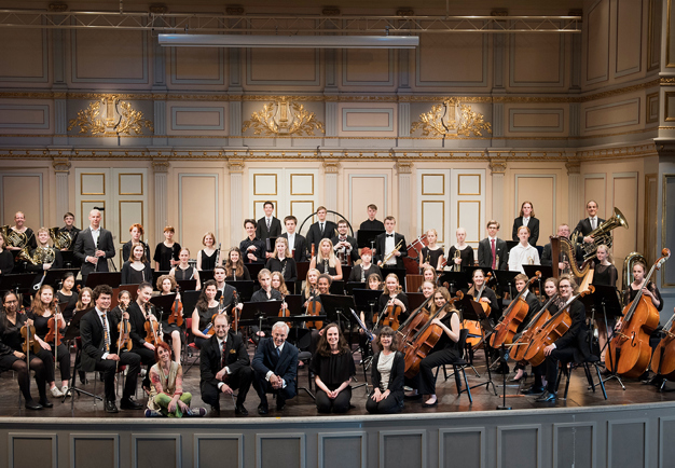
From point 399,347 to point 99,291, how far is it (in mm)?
2711

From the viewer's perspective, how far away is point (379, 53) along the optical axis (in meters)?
11.6

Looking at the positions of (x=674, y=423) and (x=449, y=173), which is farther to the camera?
(x=449, y=173)

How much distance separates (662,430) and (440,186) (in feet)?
20.9

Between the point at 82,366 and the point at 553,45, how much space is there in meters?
9.05

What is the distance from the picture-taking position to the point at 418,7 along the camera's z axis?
1151 cm

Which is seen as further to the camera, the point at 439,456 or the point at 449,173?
the point at 449,173

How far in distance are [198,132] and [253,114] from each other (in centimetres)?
93

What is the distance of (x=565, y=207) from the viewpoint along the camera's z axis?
11773 millimetres

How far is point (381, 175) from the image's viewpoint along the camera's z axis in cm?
1168

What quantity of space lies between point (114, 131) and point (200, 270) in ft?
13.7

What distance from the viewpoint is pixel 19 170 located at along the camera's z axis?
1129cm

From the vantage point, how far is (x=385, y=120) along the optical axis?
11.7 m

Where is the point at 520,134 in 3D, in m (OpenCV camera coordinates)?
(3.03, -1.66, 11.77)

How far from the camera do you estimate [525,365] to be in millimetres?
6898

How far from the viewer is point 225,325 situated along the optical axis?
608cm

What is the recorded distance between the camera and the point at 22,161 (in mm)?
11289

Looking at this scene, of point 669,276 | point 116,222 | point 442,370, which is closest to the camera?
point 442,370

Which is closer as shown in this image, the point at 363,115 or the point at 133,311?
the point at 133,311

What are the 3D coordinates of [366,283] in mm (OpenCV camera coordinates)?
(313, 538, 7770)

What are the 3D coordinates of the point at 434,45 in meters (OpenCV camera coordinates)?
(1.58, -3.09, 11.63)

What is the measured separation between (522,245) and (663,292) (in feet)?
7.31

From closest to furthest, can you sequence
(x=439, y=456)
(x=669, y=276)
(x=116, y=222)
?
(x=439, y=456) → (x=669, y=276) → (x=116, y=222)
